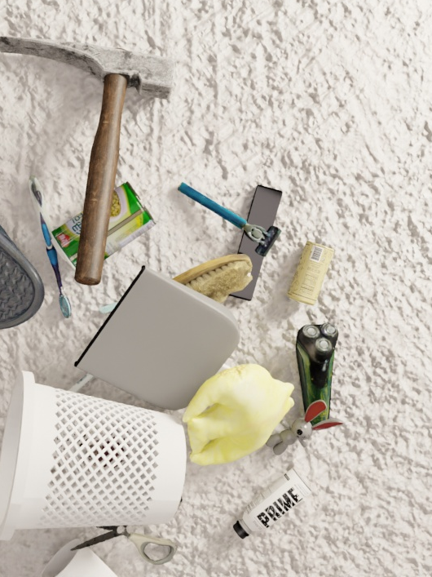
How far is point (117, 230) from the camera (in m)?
0.905
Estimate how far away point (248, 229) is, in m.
0.951
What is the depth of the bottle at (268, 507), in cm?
101.5
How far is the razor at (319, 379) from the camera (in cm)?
98.7
